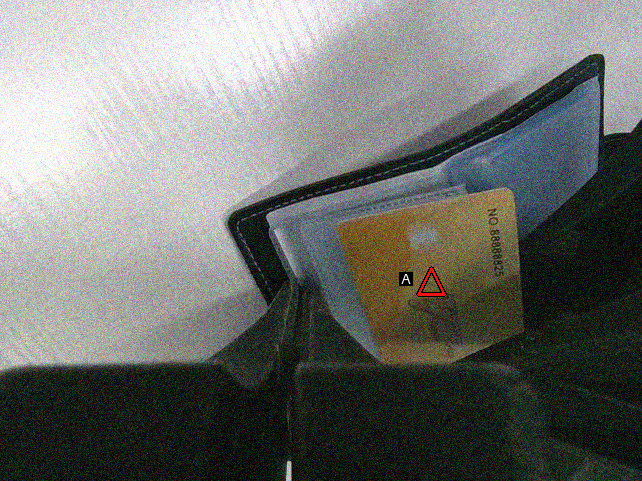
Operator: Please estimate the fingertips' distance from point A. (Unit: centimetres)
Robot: approx. 4.7 cm
